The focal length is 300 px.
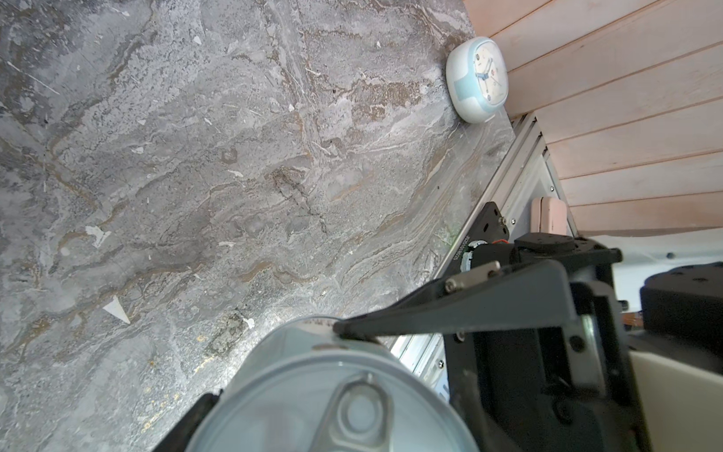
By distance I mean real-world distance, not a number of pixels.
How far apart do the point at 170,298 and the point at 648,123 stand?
2.239 feet

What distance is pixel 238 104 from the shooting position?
0.793 feet

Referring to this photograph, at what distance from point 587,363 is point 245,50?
0.959ft

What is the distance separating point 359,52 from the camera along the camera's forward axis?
0.328 meters

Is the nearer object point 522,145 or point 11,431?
point 11,431

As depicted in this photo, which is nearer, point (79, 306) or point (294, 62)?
point (79, 306)

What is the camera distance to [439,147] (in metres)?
0.408

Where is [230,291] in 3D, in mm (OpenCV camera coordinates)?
(-107, 50, 230)

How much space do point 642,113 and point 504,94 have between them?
9.51 inches

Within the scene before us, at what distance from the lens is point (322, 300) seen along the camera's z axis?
0.285m

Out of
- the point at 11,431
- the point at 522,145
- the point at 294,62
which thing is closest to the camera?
the point at 11,431

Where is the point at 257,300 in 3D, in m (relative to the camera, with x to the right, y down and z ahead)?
(-0.090, 0.060, 0.244)

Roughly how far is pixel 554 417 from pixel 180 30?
0.309m

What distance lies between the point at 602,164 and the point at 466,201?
1.050ft

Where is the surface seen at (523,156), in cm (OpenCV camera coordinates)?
(27.6, -11.1, 55.1)

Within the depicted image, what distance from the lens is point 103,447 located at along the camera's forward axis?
0.572 ft

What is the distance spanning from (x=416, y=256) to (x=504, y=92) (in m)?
0.254

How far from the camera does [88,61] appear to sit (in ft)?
0.593

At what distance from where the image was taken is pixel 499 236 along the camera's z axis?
0.473 meters

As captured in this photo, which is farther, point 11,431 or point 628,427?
point 11,431

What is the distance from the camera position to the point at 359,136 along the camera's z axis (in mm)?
322

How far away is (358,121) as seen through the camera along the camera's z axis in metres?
0.322

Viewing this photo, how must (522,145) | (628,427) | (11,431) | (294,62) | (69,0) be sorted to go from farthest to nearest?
(522,145), (294,62), (69,0), (11,431), (628,427)
